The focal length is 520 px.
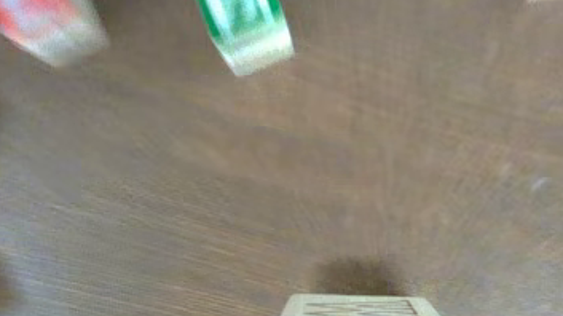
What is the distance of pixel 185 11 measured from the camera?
0.781 feet

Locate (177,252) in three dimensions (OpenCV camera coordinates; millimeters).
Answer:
(-44, 41, 226)

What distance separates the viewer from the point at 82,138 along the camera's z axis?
0.779 feet

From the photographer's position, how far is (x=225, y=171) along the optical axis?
8.98 inches

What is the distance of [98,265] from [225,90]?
9.4 cm

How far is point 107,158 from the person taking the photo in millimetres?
235

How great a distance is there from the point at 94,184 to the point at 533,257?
0.630 feet

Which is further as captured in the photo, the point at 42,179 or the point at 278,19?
the point at 42,179

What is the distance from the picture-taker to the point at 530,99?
0.216 meters

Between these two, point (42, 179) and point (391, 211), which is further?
point (42, 179)

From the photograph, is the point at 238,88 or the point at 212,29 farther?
the point at 238,88

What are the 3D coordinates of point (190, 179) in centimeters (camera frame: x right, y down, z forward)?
(-3.9, 1.0, 22.9)

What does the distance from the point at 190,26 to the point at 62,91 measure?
6.3 centimetres

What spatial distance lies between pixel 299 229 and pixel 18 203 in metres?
0.124

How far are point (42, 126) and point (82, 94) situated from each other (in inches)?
0.89

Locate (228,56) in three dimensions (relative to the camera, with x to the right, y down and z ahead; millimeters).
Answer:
(-21, -41, 221)

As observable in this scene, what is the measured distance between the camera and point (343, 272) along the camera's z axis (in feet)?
0.711

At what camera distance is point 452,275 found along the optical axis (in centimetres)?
21.1

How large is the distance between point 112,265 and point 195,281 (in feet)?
0.122

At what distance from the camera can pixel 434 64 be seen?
222 millimetres

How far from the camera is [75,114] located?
0.784ft
